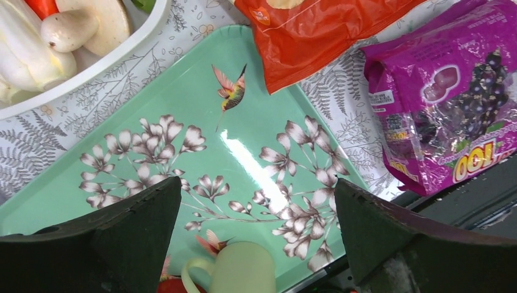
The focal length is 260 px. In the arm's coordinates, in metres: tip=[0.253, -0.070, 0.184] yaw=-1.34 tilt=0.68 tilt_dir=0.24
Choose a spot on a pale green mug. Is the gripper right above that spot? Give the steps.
Pale green mug: pixel (241, 271)
Where the gripper would land: (258, 137)
Offset right in the image ≈ -0.019 m
Offset up in the image ≈ -0.149 m
Image right, in the arm's axes = (cos(yaw), sin(yaw)) = (cos(-1.34), sin(-1.34)) = (0.229, -0.973)
Image up, in the arm's axes = (-sin(yaw), cos(yaw)) = (0.973, 0.229)
Move = offset right × image right + offset up × image up = -0.019 × (0.229, -0.973) + (-0.149) × (0.973, 0.229) = (-0.149, -0.016) m
New position = tip + move = (0.253, -0.070) + (-0.149, -0.016) = (0.104, -0.086) m
Length of the move = √((-0.149)² + (-0.016)²) = 0.150 m
Lined up (within 0.02 m)? 0.150 ≥ 0.02, so no
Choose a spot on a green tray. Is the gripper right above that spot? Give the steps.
Green tray: pixel (259, 190)
Where the gripper would land: (258, 137)
Offset right in the image ≈ 0.000 m
Offset up in the image ≈ -0.068 m
Image right, in the arm's axes = (cos(yaw), sin(yaw)) = (cos(-1.34), sin(-1.34)) = (0.229, -0.973)
Image up, in the arm's axes = (-sin(yaw), cos(yaw)) = (0.973, 0.229)
Move = offset right × image right + offset up × image up = 0.000 × (0.229, -0.973) + (-0.068) × (0.973, 0.229) = (-0.066, -0.016) m
New position = tip + move = (0.253, -0.070) + (-0.066, -0.016) = (0.187, -0.086) m
Length of the move = √((-0.066)² + (-0.016)²) = 0.068 m
Lined up (within 0.02 m)? 0.068 ≥ 0.02, so no
